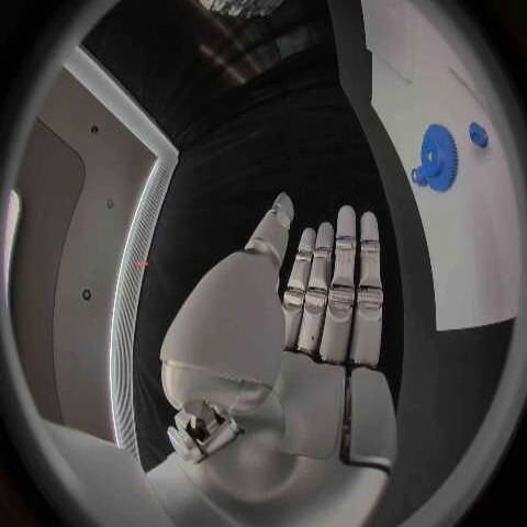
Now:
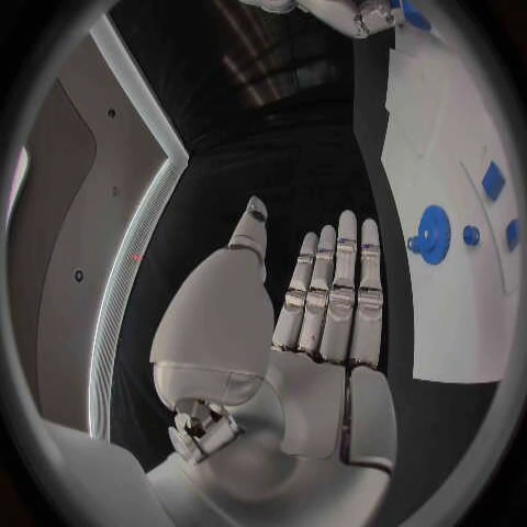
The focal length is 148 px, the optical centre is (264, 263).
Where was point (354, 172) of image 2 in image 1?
[347, 132]
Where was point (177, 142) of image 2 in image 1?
[164, 140]
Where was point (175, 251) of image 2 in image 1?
[176, 248]
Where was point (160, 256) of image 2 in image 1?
[163, 256]
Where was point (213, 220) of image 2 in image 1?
[209, 207]
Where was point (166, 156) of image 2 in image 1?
[155, 157]
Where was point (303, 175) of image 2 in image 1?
[295, 143]
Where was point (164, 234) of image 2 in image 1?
[163, 233]
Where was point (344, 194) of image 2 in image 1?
[340, 156]
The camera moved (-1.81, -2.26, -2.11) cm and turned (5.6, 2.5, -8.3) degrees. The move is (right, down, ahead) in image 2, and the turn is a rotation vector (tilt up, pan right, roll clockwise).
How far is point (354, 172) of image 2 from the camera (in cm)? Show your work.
Same point in image 1: (347, 132)
Lens distortion: too large to triangulate
Depth by eye ~ 77.2 cm
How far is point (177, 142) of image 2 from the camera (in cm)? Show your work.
Same point in image 1: (164, 140)
Lens distortion: too large to triangulate
Depth by eye ~ 131.1 cm
